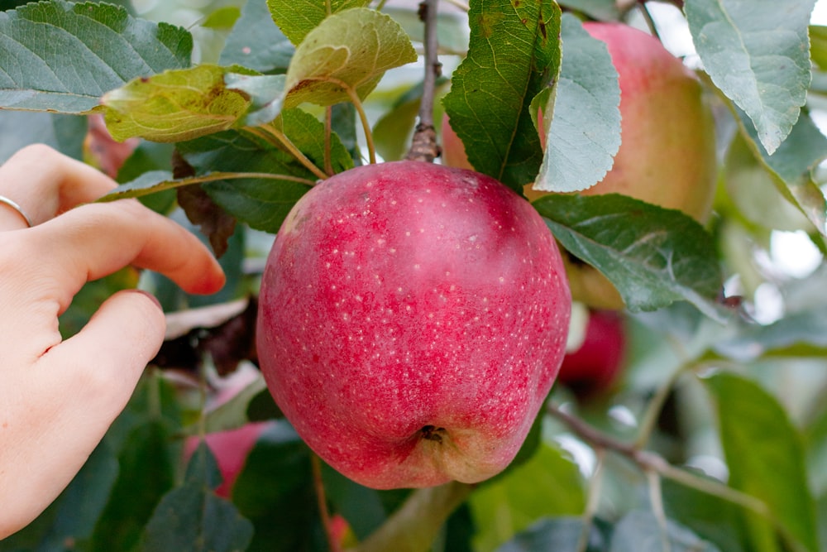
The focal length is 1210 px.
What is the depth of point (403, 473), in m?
0.293
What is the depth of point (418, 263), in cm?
26.7
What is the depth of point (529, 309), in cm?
27.7
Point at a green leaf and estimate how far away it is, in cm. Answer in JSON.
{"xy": [638, 248], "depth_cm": 32.9}
